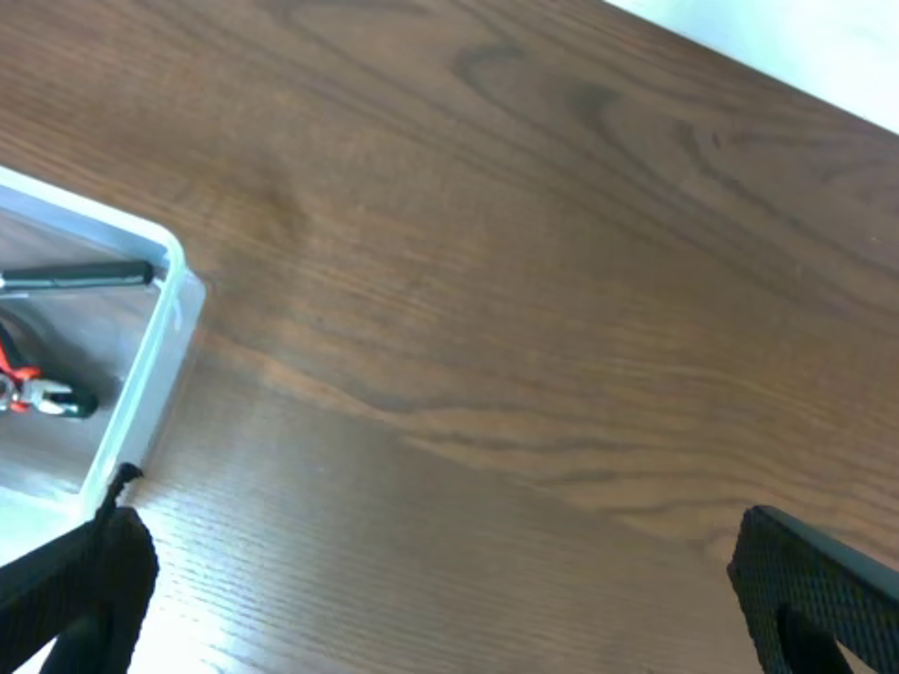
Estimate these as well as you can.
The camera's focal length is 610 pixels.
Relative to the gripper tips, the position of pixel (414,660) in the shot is lower.
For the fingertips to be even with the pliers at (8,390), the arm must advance 22.3 cm.
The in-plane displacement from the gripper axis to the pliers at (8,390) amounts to 24.5 cm left and 9.9 cm down.
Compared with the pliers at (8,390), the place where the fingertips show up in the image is lower.
